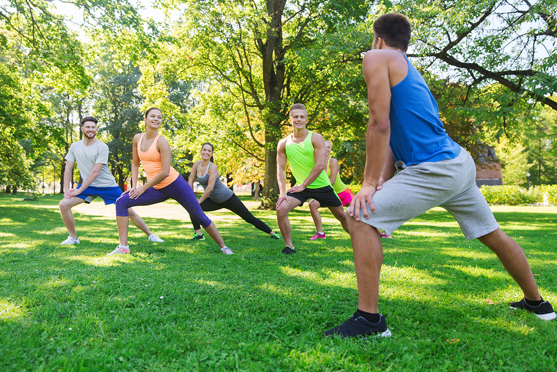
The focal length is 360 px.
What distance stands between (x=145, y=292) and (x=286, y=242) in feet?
8.81

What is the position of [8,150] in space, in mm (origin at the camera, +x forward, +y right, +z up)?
(15438, -11601, 1506)

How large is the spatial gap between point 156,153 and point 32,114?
1175 cm

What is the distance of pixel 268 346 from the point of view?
2.30 m

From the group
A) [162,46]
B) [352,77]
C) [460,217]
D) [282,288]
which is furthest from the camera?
[162,46]

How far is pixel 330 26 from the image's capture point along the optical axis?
15.0m

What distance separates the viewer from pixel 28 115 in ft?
43.7

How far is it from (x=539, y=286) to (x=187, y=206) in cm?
451

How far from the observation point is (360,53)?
12531mm

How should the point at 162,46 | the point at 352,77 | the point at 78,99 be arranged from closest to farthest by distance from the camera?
the point at 352,77 → the point at 78,99 → the point at 162,46

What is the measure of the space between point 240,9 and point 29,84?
9046mm

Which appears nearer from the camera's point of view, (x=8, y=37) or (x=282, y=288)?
(x=282, y=288)

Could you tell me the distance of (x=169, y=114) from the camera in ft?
62.4

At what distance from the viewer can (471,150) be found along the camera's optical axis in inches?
867

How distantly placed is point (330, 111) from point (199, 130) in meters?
6.66

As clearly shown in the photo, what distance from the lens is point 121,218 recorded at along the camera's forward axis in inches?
209

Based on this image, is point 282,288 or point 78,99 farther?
point 78,99

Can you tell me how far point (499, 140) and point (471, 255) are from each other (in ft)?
30.4

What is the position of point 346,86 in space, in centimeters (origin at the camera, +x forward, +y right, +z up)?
(1583, 300, 439)

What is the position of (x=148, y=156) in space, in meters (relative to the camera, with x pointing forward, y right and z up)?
(5.23, -1.90, 0.44)

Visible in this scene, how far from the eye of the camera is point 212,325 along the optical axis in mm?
2623

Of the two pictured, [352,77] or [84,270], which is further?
[352,77]

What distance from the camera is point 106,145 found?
21.0ft
